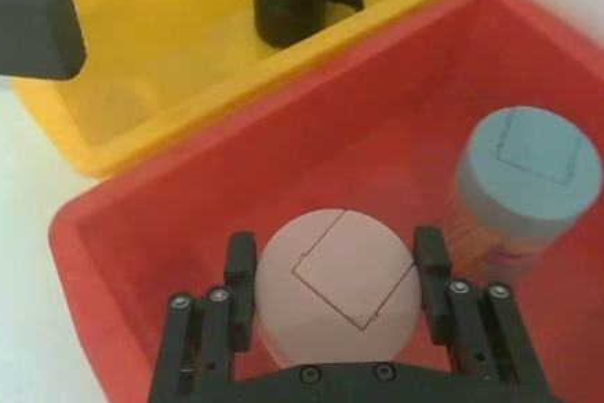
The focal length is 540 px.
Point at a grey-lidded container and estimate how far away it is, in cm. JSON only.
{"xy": [526, 170], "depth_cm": 19.6}
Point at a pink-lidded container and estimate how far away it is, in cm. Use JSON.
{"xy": [335, 280], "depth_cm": 16.9}
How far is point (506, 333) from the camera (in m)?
0.14
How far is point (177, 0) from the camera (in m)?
0.36
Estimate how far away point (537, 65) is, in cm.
26.4
